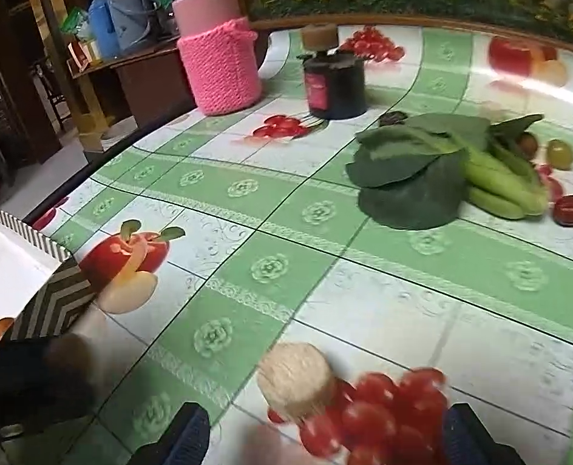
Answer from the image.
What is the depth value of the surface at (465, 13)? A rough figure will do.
0.88 meters
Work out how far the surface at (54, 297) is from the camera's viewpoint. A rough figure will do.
0.19 meters
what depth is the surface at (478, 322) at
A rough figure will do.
0.15 meters
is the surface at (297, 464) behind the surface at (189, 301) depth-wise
no
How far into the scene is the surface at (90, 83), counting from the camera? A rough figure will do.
1.74 meters
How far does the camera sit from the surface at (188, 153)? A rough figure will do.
0.35 meters
